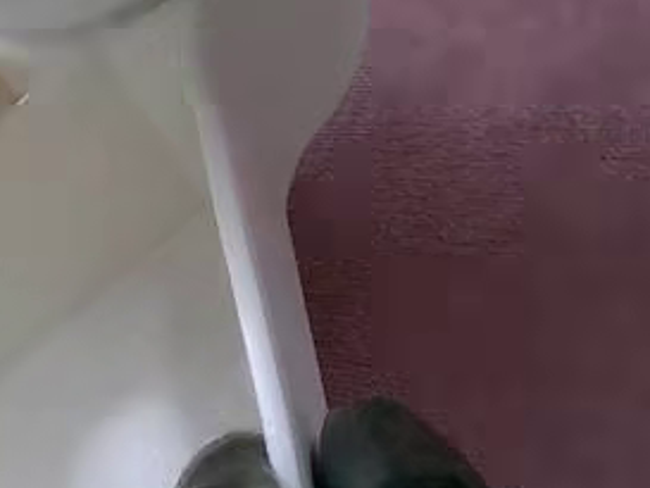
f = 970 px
Input: i need the depth for point x=32, y=96
Measure in millimetres.
Output: 136
Input: the camera and point x=486, y=217 more than 100 millimetres apart? Answer yes or no.
Output: Yes
Input: With point x=255, y=327 as zero, what's the depth of point x=520, y=258? Measure in millimetres.
Output: 89
Input: How far is point x=596, y=67 from where the picture was taken? Measure in millimetres.
Output: 198
Input: Is point x=639, y=136 less than 390 millimetres away from where the picture was taken? Answer yes or no.
Output: Yes
Input: What's the z-distance of point x=313, y=424 from the camera? Measure in millimetres.
Output: 86
Input: Can you estimate how far point x=313, y=424 is from point x=520, y=258? Measure in millimetres.
Output: 100
